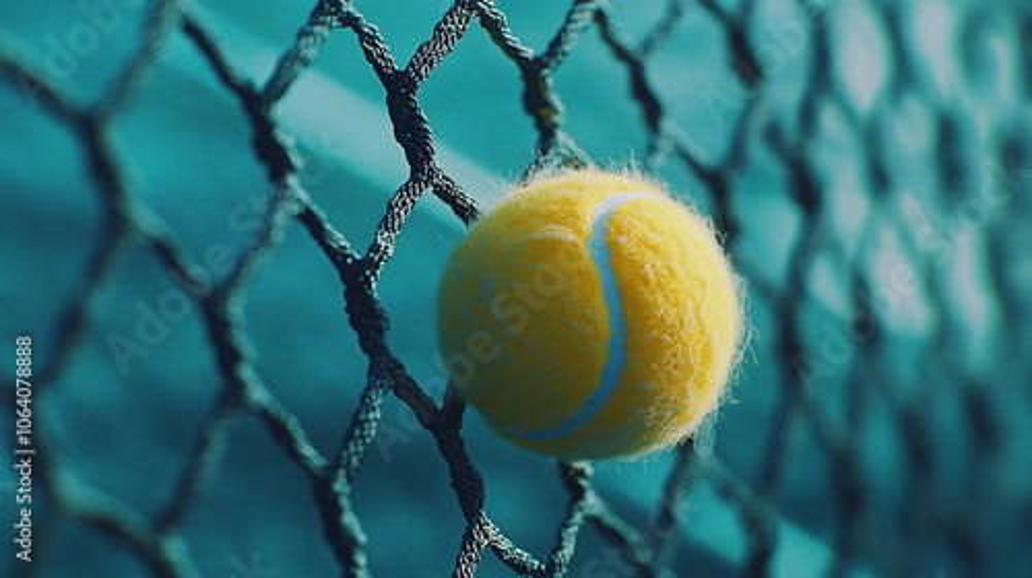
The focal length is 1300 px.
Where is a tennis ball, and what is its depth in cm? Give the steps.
Position in the image: (591, 316)
Edges: (440, 296), (739, 335)
Size in pixels = sqrt((739 - 440)^2 + (335 - 296)^2) = 302 px
True size ≈ 6.7 cm
Distance = focal length * true size / size in pixels = 1300 * 6.7 / 302 = 28.8 cm
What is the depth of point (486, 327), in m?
0.29
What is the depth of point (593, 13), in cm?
38.8
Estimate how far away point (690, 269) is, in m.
0.29
